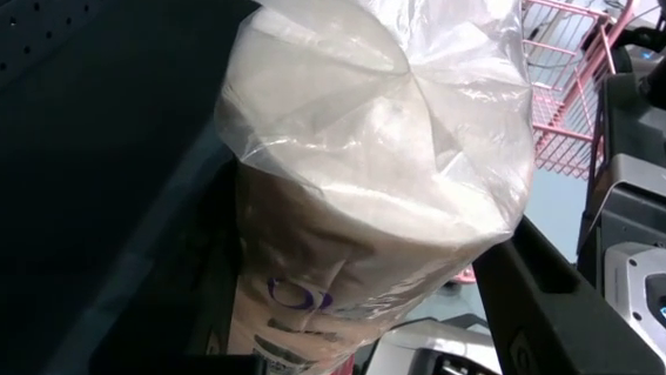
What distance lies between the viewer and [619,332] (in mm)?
80

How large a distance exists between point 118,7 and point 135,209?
235mm

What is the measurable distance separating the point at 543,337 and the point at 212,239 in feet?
0.265

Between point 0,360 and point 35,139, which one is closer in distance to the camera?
point 0,360

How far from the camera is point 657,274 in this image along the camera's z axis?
363mm

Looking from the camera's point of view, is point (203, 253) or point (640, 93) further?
point (640, 93)

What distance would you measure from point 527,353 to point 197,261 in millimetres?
82

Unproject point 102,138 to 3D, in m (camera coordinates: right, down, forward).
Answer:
(-0.171, -0.037, 0.282)

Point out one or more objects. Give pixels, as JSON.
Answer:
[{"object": "pink wire cart", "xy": [569, 80]}]

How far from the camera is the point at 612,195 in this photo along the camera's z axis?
420 millimetres

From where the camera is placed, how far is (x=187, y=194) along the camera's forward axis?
0.885ft

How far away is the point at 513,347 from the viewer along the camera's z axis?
97 millimetres

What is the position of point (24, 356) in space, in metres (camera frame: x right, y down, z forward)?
(-0.158, 0.087, 0.192)

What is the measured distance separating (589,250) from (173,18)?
18.83 inches

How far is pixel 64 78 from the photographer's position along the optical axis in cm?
31.1

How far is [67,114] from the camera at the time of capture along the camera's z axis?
0.950ft

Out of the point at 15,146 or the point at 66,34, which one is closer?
the point at 15,146

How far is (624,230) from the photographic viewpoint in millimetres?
401
